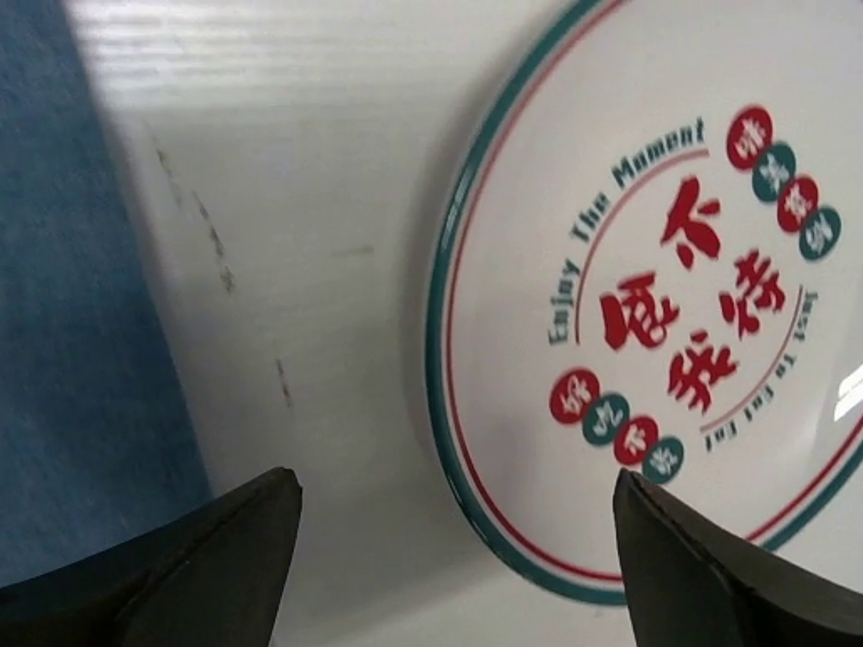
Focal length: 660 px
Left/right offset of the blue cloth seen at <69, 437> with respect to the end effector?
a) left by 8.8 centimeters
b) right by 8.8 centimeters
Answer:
a
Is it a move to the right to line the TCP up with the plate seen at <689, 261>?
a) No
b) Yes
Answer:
b
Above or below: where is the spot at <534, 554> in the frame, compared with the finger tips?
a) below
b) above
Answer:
a
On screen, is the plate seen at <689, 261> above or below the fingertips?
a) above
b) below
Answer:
a
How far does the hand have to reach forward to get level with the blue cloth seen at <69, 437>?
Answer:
0.7 centimeters
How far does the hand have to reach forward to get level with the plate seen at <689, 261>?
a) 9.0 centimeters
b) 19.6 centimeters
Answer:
a
